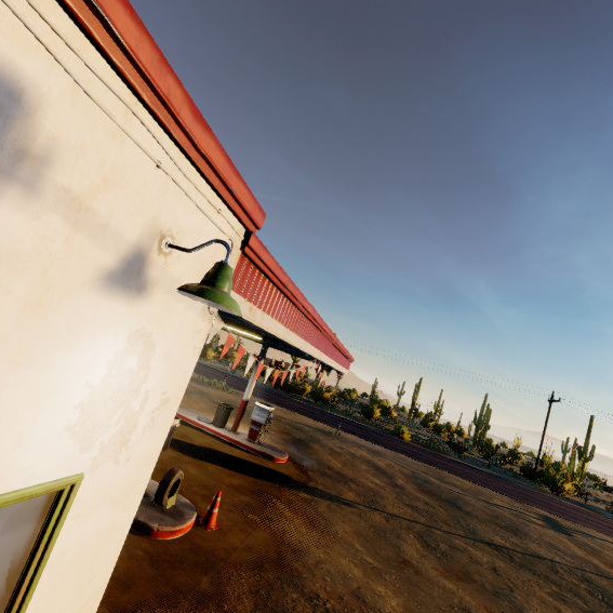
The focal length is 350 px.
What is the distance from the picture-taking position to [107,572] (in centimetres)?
294

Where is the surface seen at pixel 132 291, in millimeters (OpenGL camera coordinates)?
(-1166, 102, -2281)

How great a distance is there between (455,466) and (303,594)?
75.0 feet

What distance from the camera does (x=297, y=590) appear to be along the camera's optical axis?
6148 mm

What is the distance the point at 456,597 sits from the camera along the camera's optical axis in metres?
7.90

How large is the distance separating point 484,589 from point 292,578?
561 centimetres

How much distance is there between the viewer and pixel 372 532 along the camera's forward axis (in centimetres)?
985

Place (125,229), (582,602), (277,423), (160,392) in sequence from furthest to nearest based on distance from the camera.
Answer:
(277,423)
(582,602)
(160,392)
(125,229)

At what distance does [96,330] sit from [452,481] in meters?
22.0

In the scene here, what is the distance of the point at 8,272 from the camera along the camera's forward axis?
1.54 meters

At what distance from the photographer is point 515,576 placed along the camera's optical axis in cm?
1000

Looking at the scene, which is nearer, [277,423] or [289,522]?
[289,522]

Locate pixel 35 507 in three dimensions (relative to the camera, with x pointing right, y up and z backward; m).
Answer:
(-1.69, -1.25, -2.11)

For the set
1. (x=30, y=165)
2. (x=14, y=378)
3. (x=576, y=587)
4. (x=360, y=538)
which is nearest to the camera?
(x=30, y=165)

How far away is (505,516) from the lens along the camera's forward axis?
629 inches

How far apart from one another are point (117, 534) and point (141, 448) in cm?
79

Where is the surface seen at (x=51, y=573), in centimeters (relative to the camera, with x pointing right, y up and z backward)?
(-175, -182, -233)

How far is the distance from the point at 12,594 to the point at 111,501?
0.70m

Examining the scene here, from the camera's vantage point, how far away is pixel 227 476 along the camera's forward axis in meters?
10.0

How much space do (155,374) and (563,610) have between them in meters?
12.3

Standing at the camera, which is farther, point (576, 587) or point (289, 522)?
point (576, 587)

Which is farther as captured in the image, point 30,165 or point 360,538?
point 360,538

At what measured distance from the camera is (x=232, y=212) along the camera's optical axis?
3.10 metres
